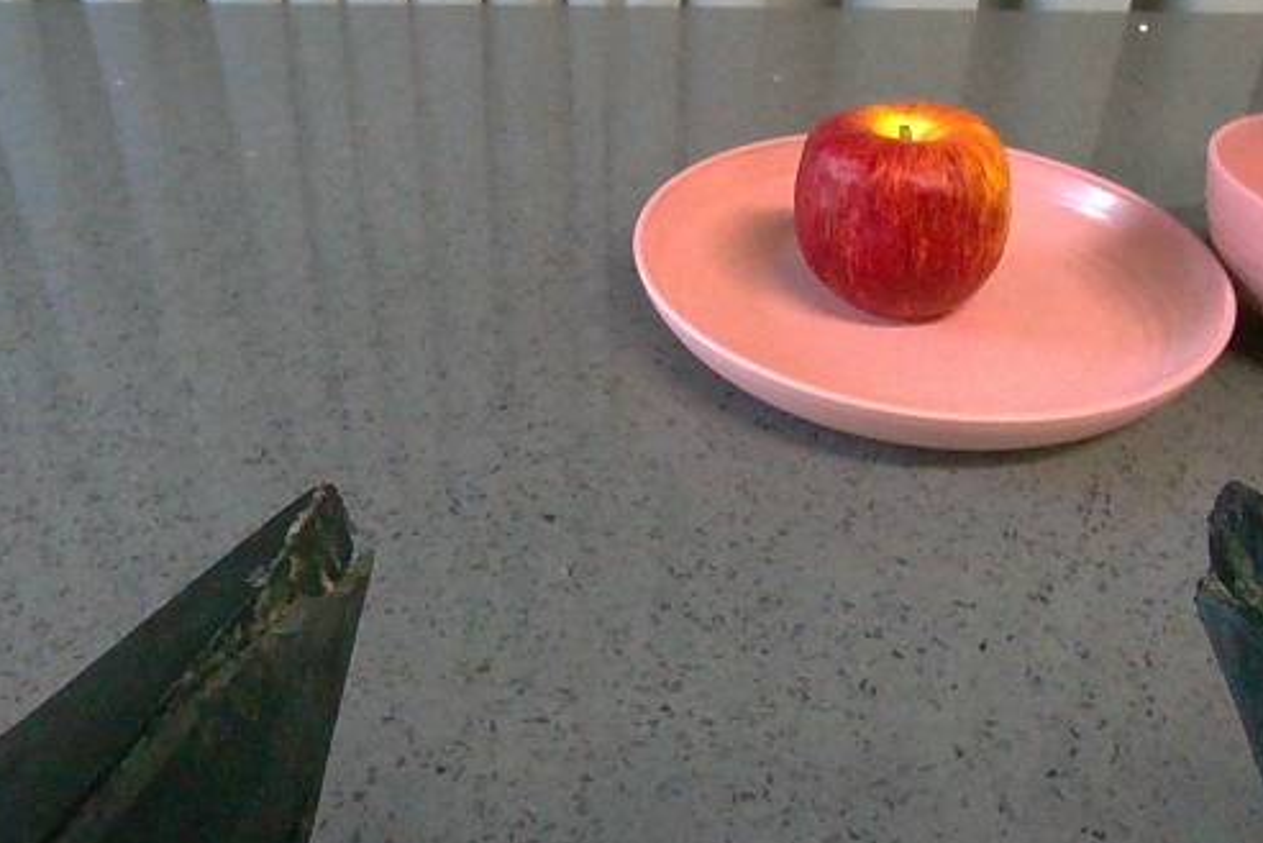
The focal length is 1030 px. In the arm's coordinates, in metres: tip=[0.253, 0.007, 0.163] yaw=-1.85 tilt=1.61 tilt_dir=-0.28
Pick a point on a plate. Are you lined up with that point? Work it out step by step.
Plate: at (1100, 313)
Spot straight below the gripper: below the image
Error right in the image ≈ 0.141 m
Error up in the image ≈ 0.224 m
Image right, in the arm's axes = (cos(yaw), sin(yaw)) = (cos(-1.85), sin(-1.85)) = (-0.276, -0.961)
Image up, in the arm's axes = (-sin(yaw), cos(yaw)) = (0.961, -0.276)
Move = error right * image right + error up * image up = 0.141 * (-0.276, -0.961) + 0.224 * (0.961, -0.276) = (0.176, -0.197) m
Goal = tip + move = (0.253, 0.007) + (0.176, -0.197) = (0.429, -0.190) m
Length of the move = sqrt(0.176^2 + (-0.197)^2) = 0.264 m
Lined up (within 0.02 m)? 0.264 >= 0.02, so no
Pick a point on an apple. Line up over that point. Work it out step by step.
Apple: at (903, 180)
Spot straight below the gripper: below the image
Error right in the image ≈ 0.062 m
Error up in the image ≈ 0.208 m
Image right, in the arm's axes = (cos(yaw), sin(yaw)) = (cos(-1.85), sin(-1.85)) = (-0.276, -0.961)
Image up, in the arm's axes = (-sin(yaw), cos(yaw)) = (0.961, -0.276)
Move = error right * image right + error up * image up = 0.062 * (-0.276, -0.961) + 0.208 * (0.961, -0.276) = (0.183, -0.117) m
Goal = tip + move = (0.253, 0.007) + (0.183, -0.117) = (0.436, -0.110) m
Length of the move = sqrt(0.183^2 + (-0.117)^2) = 0.217 m
Already lined up (within 0.02 m)? 0.217 >= 0.02, so no
